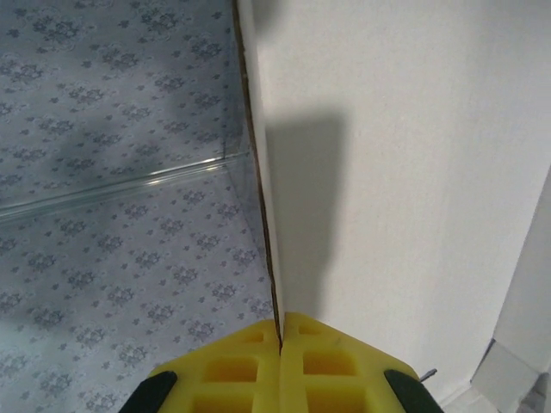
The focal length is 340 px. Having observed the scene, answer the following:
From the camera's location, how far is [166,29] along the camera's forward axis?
0.481 meters

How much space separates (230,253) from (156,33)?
44.3 centimetres

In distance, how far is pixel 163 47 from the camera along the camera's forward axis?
506 mm

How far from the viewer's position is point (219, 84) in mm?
614

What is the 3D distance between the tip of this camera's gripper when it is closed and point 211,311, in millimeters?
627

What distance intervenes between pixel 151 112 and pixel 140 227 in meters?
0.259

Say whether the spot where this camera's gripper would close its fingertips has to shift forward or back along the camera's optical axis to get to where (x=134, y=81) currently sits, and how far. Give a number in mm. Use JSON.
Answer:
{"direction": "forward", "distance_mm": 448}

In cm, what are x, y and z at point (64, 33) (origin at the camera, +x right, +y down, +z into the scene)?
(-27.8, -22.8, 43.5)

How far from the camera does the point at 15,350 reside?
599 millimetres

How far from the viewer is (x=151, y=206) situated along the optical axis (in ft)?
2.485

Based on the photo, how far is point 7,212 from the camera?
689mm

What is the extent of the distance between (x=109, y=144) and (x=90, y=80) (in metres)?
0.162

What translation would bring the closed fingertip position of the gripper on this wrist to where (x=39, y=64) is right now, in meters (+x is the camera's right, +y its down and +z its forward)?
(-0.329, -0.233, 0.367)

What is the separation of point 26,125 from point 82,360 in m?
0.421

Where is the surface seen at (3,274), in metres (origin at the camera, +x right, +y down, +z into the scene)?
(-0.534, 0.133, 0.649)

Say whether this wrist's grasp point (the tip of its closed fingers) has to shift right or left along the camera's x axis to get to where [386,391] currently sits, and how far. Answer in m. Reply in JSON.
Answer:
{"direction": "right", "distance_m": 0.018}

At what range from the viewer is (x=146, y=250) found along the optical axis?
2.338 feet

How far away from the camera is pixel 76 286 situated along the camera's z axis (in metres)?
0.661

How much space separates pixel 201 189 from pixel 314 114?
73.0 cm

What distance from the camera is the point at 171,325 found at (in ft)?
2.155

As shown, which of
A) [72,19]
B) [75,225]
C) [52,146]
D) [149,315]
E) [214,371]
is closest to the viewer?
[214,371]

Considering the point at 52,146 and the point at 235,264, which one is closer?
the point at 52,146

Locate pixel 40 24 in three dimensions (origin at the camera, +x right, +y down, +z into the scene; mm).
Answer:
(-295, -229, 417)

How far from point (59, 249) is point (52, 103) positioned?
0.314 metres

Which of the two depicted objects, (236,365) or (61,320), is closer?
(236,365)

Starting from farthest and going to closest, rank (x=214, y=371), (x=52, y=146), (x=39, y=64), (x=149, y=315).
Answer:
(x=149, y=315)
(x=52, y=146)
(x=39, y=64)
(x=214, y=371)

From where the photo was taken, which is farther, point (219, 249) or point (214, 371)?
point (219, 249)
